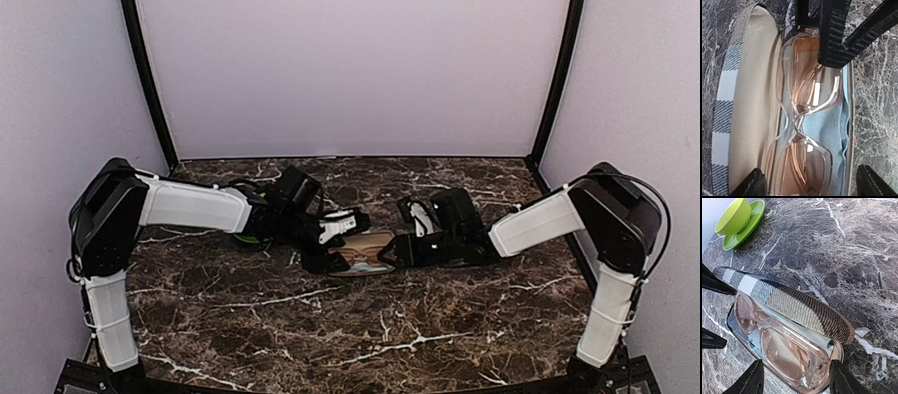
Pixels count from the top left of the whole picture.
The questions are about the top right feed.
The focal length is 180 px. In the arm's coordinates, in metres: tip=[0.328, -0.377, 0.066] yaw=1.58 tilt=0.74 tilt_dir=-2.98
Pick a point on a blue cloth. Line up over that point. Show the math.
Blue cloth: pixel (843, 126)
Spot straight below the gripper: (815, 170)
Error right in the picture ≈ 0.018 m
Error up in the picture ≈ 0.029 m
Picture right, in the arm's axes = (cos(yaw), sin(yaw)) = (cos(1.58), sin(1.58)) = (-0.009, 1.000)
Picture up, in the arm's axes = (-sin(yaw), cos(yaw)) = (-1.000, -0.009)
Move = error right × picture right + error up × picture up = 0.018 × (-0.009, 1.000) + 0.029 × (-1.000, -0.009) = (-0.029, 0.018) m
New position = tip + move = (0.328, -0.377) + (-0.029, 0.018) = (0.299, -0.359) m
Length of the move = √((-0.029)² + 0.018²) = 0.034 m
Lined up already (within 0.02 m)? 0.034 ≥ 0.02, so no
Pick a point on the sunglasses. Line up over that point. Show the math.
Sunglasses: pixel (807, 111)
Spot straight below the gripper: (815, 170)
Error right in the picture ≈ -0.006 m
Error up in the picture ≈ 0.040 m
Picture right, in the arm's axes = (cos(yaw), sin(yaw)) = (cos(1.58), sin(1.58)) = (-0.009, 1.000)
Picture up, in the arm's axes = (-sin(yaw), cos(yaw)) = (-1.000, -0.009)
Move = error right × picture right + error up × picture up = -0.006 × (-0.009, 1.000) + 0.040 × (-1.000, -0.009) = (-0.040, -0.006) m
New position = tip + move = (0.328, -0.377) + (-0.040, -0.006) = (0.288, -0.383) m
Length of the move = √((-0.040)² + (-0.006)²) = 0.040 m
Lined up already (within 0.02 m)? 0.040 ≥ 0.02, so no
